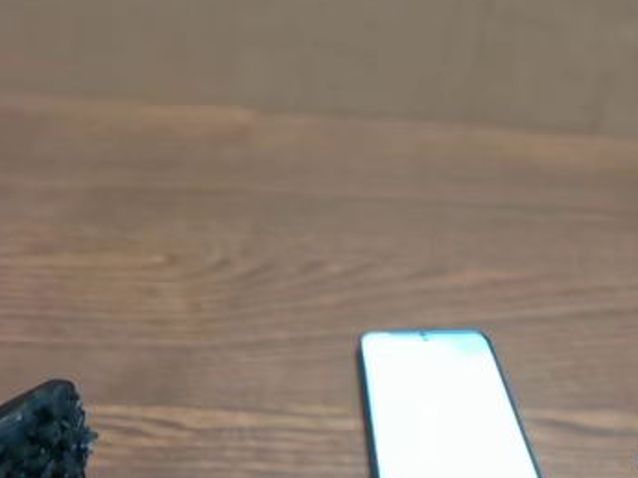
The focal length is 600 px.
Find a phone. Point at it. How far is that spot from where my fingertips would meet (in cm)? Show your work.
Where the fingertips would meet: pixel (373, 414), depth ≈ 9.5 cm
Phone: pixel (458, 477), depth ≈ 26.8 cm
Forward = object depth - fingertip depth = 26.8 - 9.5 = 17.3 cm
Right of the fingertips ≈ 3.6 cm
Down from the fingertips ≈ 8.9 cm
Total distance = √(forward² + right² + down²) = √(17.3² + 3.6² + 8.9²) = 19.8 cm
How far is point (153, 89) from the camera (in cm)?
60.2
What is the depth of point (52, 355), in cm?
31.3
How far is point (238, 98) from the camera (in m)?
0.612
